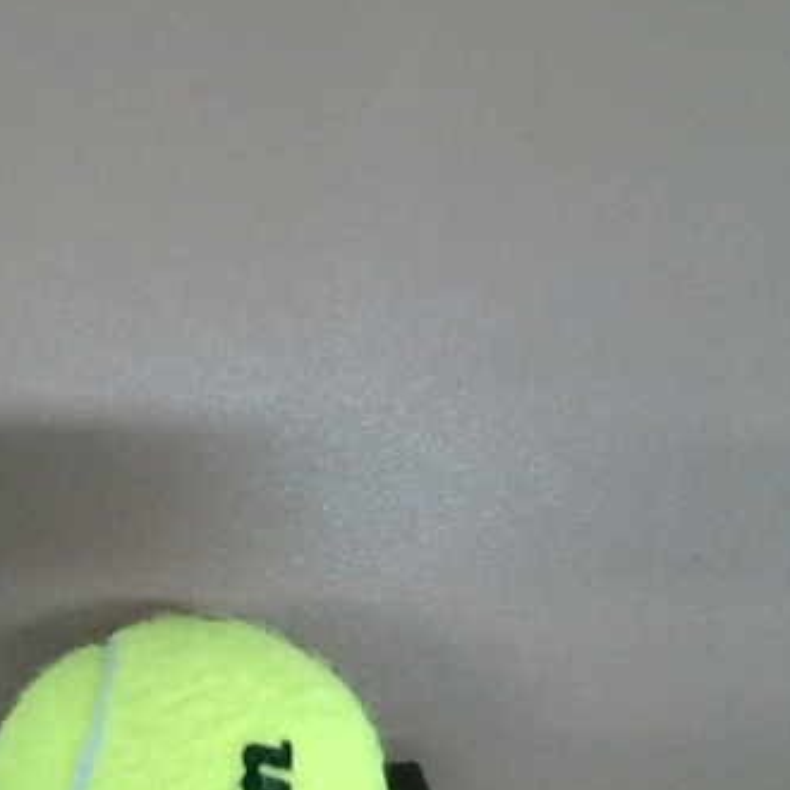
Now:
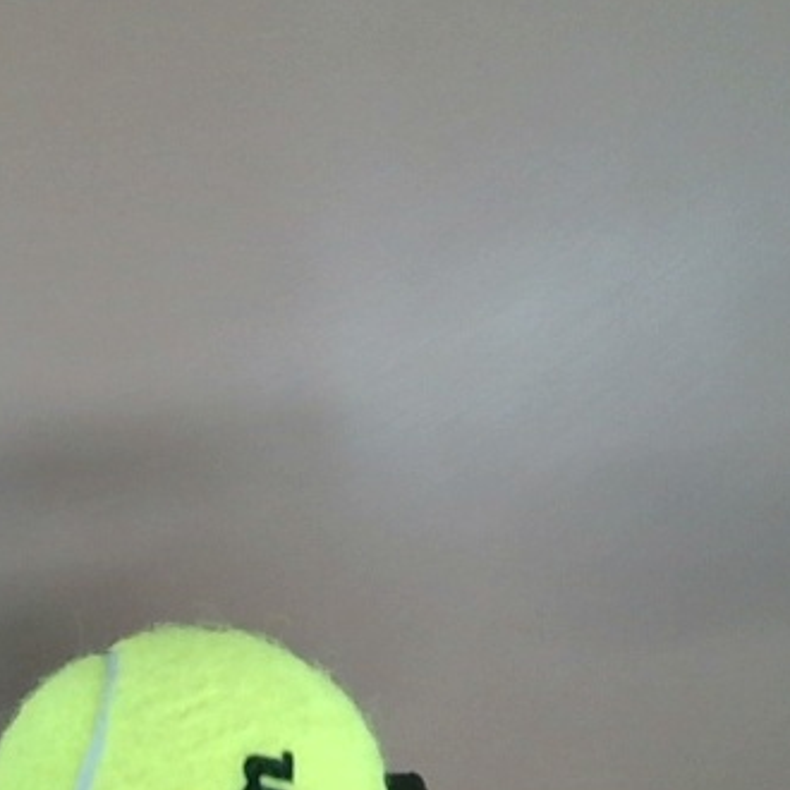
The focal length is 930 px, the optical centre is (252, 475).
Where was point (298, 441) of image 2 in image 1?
out of view
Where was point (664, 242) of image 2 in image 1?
out of view
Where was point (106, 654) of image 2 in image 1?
moved
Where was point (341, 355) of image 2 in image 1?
out of view
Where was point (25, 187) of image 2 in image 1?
out of view
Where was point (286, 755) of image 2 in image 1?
moved
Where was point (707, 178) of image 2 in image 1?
out of view
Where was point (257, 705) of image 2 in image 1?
moved
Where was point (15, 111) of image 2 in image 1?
out of view
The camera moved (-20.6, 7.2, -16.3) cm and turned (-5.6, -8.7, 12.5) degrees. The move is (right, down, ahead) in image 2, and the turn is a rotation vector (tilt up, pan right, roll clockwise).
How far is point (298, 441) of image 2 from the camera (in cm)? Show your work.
In image 1: out of view, so can't triangulate
Depth ~ 34.3 cm
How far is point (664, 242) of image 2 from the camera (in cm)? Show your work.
In image 1: out of view, so can't triangulate
Depth ~ 33.2 cm
